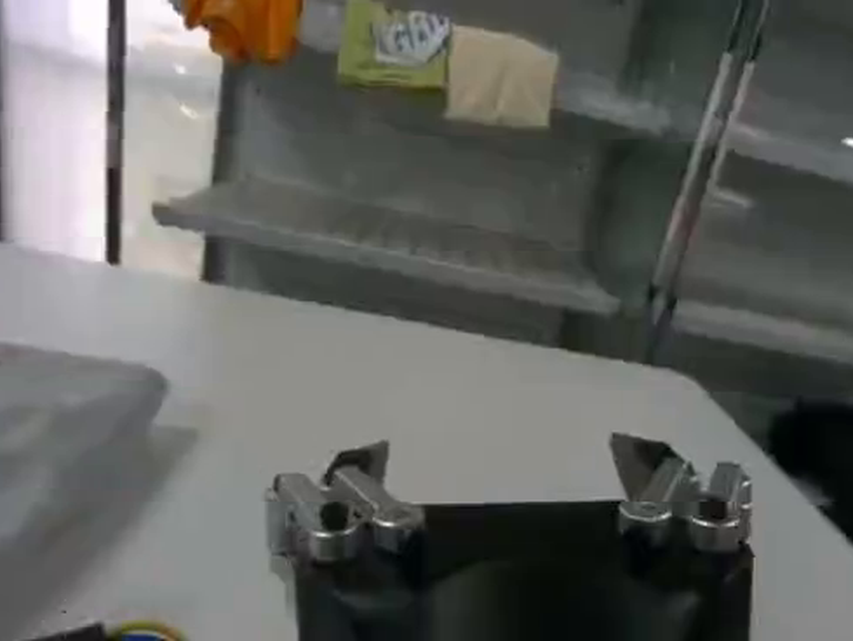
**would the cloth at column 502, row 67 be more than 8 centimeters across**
Yep

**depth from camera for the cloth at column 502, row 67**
100.5 centimeters

